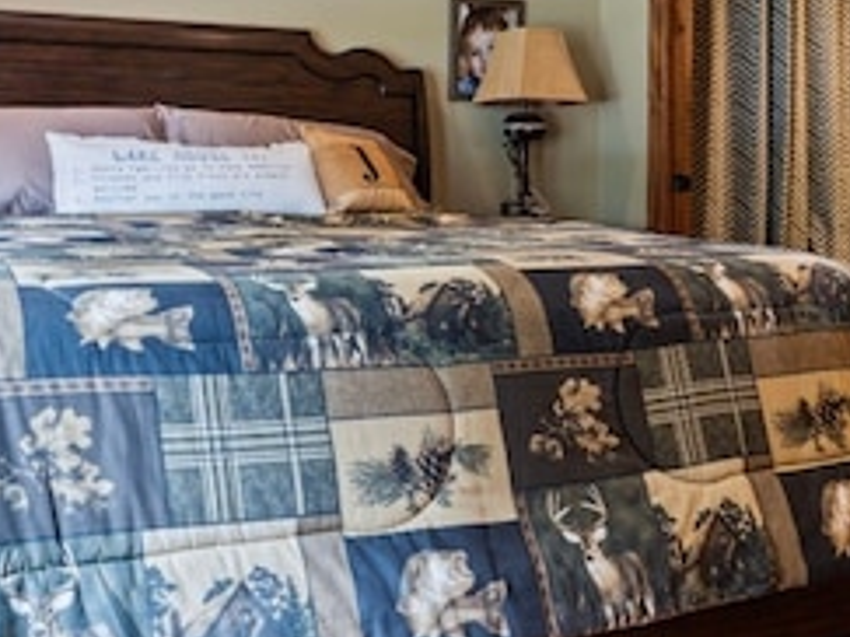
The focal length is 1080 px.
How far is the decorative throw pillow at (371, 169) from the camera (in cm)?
304.7
